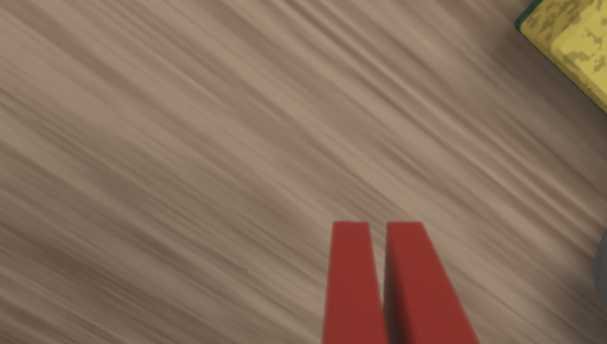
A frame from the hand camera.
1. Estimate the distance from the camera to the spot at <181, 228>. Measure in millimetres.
245 mm
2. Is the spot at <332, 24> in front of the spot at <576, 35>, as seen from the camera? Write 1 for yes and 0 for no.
0
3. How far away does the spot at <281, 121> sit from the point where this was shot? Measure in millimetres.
223 mm
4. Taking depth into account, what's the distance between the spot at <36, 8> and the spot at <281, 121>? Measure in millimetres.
95 mm
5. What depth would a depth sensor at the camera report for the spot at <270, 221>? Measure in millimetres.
242 mm
